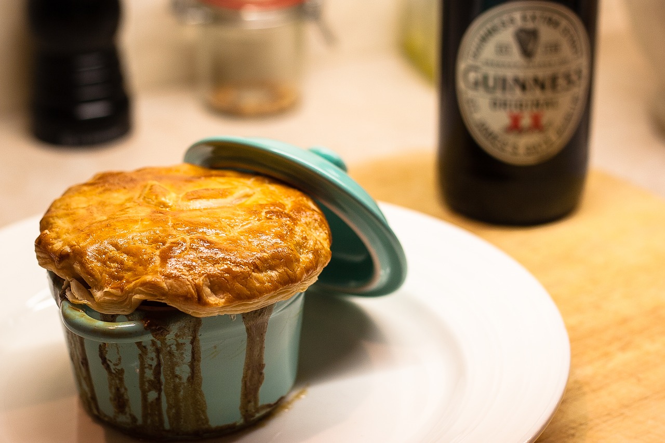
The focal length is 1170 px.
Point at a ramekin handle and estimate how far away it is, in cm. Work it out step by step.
Pixel: (101, 326)
Edge pixels: (61, 314), (151, 339)
Apparent size = sqrt((151 - 61)**2 + (339 - 314)**2) = 93 px
Physical size ~ 3.6 cm
Depth = focal length * physical size / apparent size = 1170 * 3.6 / 93 = 45.3 cm
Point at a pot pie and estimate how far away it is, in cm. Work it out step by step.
Pixel: (183, 241)
Edge pixels: (35, 241), (328, 241)
Apparent size = 328 - 35 = 293 px
Physical size ~ 11.8 cm
Depth = focal length * physical size / apparent size = 1170 * 11.8 / 293 = 47.1 cm
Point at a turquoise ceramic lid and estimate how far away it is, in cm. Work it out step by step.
Pixel: (334, 196)
Edge pixels: (225, 136), (404, 278)
Apparent size = sqrt((404 - 225)**2 + (278 - 136)**2) = 228 px
Physical size ~ 10.1 cm
Depth = focal length * physical size / apparent size = 1170 * 10.1 / 228 = 51.8 cm
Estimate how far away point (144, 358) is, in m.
0.467
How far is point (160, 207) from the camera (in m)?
0.493
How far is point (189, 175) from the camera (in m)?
0.525
